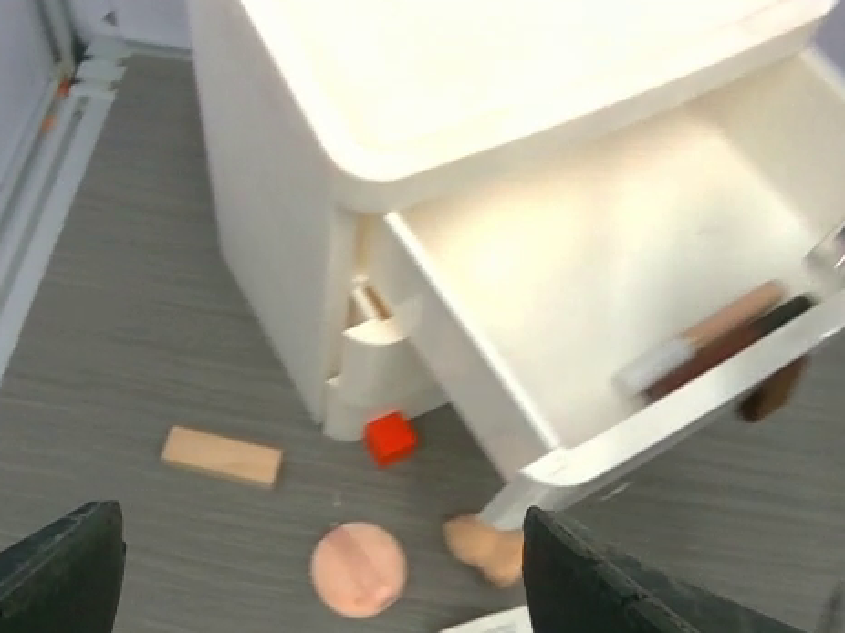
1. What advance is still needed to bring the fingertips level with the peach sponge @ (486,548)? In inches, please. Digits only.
6.6
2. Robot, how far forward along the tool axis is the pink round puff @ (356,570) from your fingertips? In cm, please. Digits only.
16.5
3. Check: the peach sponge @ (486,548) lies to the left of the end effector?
no
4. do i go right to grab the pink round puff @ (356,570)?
yes
